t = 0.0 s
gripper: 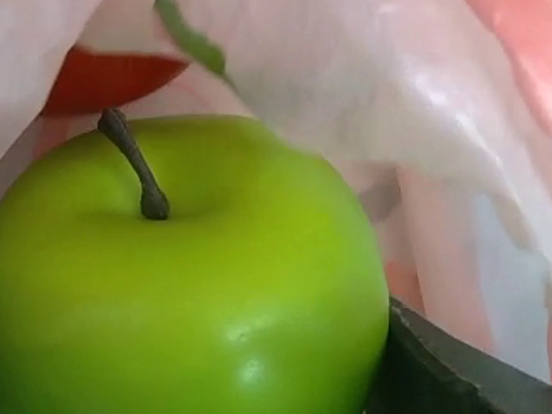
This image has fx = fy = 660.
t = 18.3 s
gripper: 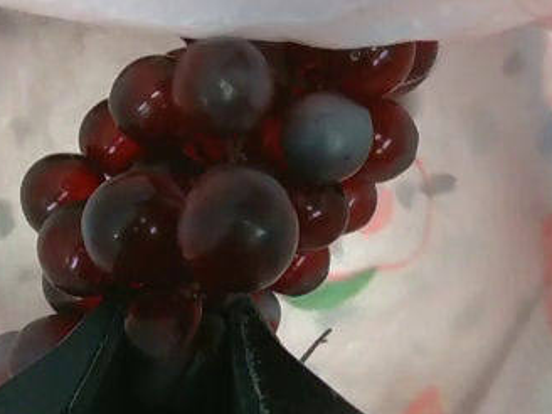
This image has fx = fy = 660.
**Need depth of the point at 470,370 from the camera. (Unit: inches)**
10.6

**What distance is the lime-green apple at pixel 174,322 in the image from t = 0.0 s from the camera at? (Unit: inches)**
3.7

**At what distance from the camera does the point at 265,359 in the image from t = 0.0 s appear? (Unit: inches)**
3.8

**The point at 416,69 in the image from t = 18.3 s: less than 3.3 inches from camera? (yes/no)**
No.

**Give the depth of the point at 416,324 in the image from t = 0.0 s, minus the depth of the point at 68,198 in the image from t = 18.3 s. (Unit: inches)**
-1.0

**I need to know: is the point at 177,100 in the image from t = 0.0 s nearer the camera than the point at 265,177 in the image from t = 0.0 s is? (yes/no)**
No.

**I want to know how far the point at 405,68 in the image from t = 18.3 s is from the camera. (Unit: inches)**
6.4

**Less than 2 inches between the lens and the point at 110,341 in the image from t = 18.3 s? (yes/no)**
No.

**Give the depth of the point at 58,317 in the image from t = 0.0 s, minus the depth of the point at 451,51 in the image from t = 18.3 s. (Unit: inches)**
-5.9

